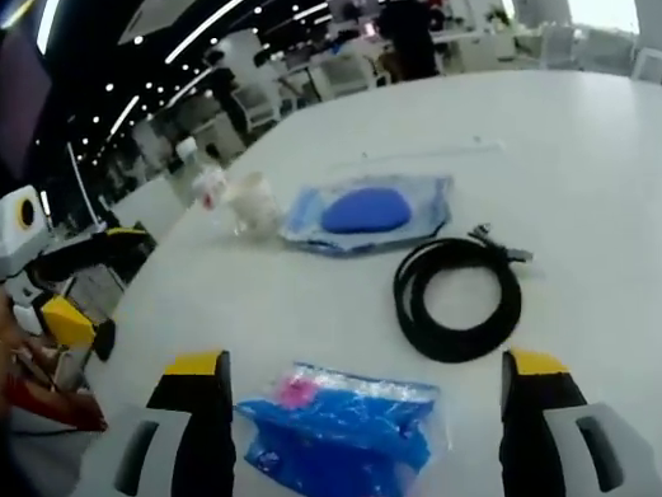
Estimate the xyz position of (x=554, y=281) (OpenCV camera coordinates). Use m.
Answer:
(0.182, 0.030, 0.164)

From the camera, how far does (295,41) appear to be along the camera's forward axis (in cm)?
274.1

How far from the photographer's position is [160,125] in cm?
405.3

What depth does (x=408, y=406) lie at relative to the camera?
15.4cm

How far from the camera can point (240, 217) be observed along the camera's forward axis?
1.179 ft

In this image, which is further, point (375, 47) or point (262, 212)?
point (375, 47)

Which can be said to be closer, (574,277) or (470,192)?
(574,277)

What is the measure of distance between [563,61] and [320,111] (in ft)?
6.858

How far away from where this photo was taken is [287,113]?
106.04 inches

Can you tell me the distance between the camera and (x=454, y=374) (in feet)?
0.525

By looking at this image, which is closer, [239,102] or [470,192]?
[470,192]

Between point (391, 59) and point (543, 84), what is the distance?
6.958 ft

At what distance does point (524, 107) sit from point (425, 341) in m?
0.518

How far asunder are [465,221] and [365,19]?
10.771 feet

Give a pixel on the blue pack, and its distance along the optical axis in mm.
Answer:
[339, 434], 132 mm

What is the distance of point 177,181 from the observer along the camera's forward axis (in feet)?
14.685

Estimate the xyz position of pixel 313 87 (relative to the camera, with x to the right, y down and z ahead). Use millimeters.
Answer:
(-296, -2154, 3162)

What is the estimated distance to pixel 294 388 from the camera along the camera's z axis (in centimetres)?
20.1
